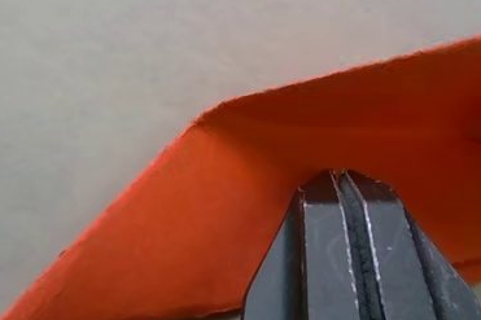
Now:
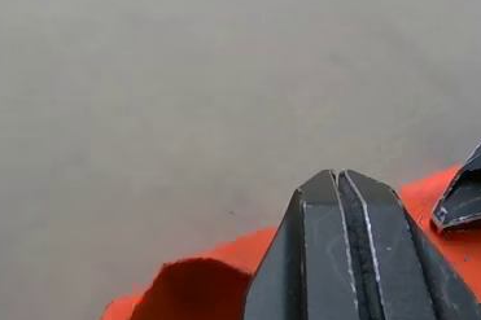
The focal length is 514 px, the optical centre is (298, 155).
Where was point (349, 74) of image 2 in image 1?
[426, 3]
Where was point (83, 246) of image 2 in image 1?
[170, 124]
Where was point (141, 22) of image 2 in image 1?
out of view
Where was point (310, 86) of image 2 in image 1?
[388, 8]
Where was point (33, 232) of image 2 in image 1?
[120, 105]
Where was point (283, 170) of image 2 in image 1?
hidden
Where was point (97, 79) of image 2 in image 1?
out of view
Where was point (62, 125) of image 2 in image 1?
[148, 12]
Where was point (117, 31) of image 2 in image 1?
out of view
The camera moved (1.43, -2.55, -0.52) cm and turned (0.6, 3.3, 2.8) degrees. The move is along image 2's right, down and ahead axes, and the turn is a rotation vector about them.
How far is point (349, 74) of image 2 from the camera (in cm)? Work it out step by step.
In image 1: (426, 3)
Lens distortion: small
Corrected for the turn = (426, 3) rotated by (-0.6, -3.3, -2.8) degrees = (387, 5)
Disparity in y = 5 - 74 = -69 px
Pixels from centre = 5 - 155 = -150 px
Depth = (focal length × move down - pixels from centre × move ahead) / disparity = (514 × (-2.55) - (-150) × (-0.52)) / (-69) = (-1310.7 - 78) / (-69) = -1388.7 / (-69) = 20.1 cm
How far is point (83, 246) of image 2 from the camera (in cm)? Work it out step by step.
In image 1: (170, 124)
Lens distortion: small
Corrected for the turn = (170, 124) rotated by (-0.6, -3.3, -2.8) degrees = (137, 136)
Disparity in y = 136 - 246 = -110 px
Pixels from centre = 136 - 155 = -19 px
Depth = (focal length × move down - pixels from centre × move ahead) / disparity = (514 × (-2.55) - (-19) × (-0.52)) / (-110) = (-1310.7 - 9.88) / (-110) = -1320.58 / (-110) = 12.0 cm
